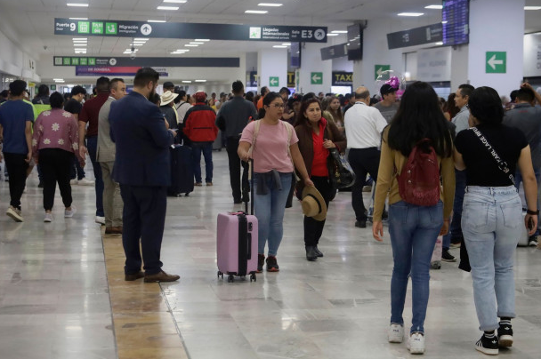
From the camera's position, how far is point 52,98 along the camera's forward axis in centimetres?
982

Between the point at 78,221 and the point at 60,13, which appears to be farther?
the point at 60,13

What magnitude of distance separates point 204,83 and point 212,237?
5022cm

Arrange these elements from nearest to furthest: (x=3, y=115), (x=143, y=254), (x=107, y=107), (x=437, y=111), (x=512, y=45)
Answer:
(x=437, y=111) → (x=143, y=254) → (x=107, y=107) → (x=3, y=115) → (x=512, y=45)

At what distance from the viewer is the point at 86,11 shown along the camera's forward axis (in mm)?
21436

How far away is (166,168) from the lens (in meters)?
6.51

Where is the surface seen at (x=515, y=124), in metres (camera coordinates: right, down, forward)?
(2.50, -0.56, 8.14)

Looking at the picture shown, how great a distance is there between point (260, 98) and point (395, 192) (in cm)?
1276

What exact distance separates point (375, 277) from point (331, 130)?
5.17 ft

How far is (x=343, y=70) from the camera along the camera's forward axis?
1494 inches

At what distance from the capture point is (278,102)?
667 cm

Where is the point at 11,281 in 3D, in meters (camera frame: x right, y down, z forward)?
(-2.14, 0.84, 6.63)

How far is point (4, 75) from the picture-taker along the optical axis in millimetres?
28640

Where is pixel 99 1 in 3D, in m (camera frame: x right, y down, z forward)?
(-4.12, -4.29, 19.30)

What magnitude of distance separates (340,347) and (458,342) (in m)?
0.77

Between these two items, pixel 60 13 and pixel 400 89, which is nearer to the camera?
pixel 400 89

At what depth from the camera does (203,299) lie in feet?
19.8

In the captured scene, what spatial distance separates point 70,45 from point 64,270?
31075 millimetres

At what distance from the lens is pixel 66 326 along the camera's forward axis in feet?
17.1

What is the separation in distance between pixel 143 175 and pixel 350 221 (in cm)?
447

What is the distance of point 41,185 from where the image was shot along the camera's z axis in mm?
14124

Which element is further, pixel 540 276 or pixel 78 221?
pixel 78 221

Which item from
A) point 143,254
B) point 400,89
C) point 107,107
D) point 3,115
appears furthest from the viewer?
point 400,89
